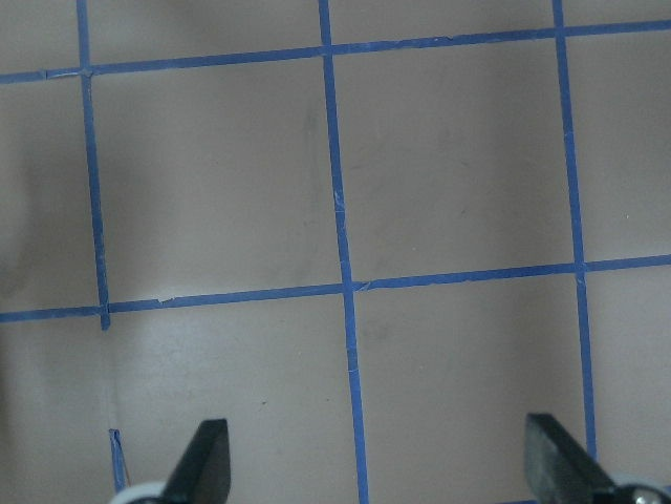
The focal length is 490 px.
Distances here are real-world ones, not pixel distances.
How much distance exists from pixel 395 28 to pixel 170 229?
0.30m

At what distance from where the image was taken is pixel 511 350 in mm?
498

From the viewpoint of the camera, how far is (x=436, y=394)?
1.634 feet

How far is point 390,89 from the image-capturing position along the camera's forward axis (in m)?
0.49

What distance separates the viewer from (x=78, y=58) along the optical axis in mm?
487

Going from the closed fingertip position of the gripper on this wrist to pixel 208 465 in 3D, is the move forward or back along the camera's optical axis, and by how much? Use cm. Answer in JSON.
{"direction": "back", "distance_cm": 3.8}

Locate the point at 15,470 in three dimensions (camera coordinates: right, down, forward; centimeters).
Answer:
(-32.9, 22.3, 49.3)

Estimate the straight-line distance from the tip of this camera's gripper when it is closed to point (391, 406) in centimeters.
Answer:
35.5

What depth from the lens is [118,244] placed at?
19.30 inches

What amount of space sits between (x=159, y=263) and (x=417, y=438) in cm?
31.7

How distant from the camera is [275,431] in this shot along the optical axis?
496 millimetres

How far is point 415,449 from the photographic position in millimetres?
499

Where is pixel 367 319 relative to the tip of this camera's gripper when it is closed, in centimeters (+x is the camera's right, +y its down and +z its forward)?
(1.8, 1.1, 33.5)

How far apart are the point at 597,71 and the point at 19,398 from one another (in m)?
0.67

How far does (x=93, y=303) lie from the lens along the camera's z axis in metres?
0.49

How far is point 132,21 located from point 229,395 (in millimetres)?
388

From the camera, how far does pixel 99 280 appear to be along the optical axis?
1.610 ft

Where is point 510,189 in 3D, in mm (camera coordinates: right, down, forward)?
(175, -63, 495)

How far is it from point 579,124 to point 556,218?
0.324 ft

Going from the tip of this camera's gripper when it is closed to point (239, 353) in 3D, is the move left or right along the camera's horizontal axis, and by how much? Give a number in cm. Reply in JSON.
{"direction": "left", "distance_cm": 11.1}

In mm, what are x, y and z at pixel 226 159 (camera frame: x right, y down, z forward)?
(-111, -93, 491)

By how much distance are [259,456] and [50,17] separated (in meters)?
0.49
